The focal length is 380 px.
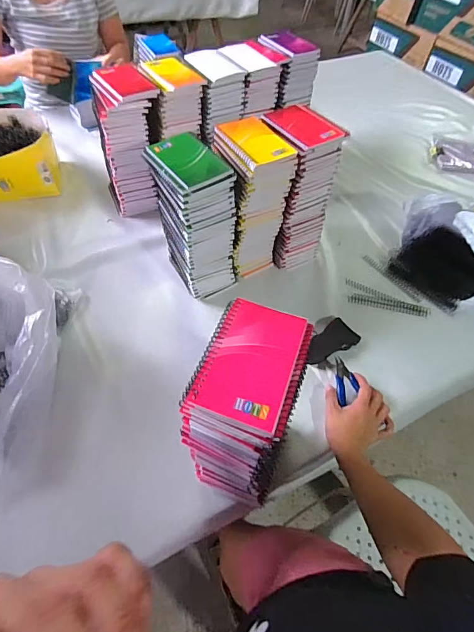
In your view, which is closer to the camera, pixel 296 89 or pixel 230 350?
pixel 230 350

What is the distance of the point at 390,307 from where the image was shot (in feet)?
2.447

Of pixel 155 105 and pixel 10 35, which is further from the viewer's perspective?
pixel 10 35

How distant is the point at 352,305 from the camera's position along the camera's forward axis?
0.759m

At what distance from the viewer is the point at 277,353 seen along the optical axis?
0.380 meters

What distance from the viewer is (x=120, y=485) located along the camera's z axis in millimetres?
548

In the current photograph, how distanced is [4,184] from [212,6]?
6.586ft

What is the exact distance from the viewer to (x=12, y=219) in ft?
2.707

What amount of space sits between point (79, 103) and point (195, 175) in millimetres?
692

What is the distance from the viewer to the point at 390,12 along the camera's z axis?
1822 millimetres

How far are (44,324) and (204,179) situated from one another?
30.9 centimetres

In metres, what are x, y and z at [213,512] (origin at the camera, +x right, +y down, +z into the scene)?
(-0.033, 0.263, 0.536)

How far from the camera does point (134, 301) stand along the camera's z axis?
752 mm

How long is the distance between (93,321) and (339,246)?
0.544 m

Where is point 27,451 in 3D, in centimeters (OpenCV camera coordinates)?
(-27.5, 17.6, 50.7)

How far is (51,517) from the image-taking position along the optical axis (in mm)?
507

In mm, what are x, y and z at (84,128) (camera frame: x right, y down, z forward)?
(-434, -533, 1038)

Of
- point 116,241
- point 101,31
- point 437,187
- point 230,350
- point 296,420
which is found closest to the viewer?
point 230,350

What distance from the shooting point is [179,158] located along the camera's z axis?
56.1 centimetres

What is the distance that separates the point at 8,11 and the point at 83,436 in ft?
3.888

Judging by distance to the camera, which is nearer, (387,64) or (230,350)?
(230,350)

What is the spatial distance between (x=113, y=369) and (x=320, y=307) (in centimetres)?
39.4

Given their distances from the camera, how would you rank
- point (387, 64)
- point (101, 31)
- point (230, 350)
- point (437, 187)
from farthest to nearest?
point (387, 64), point (101, 31), point (437, 187), point (230, 350)
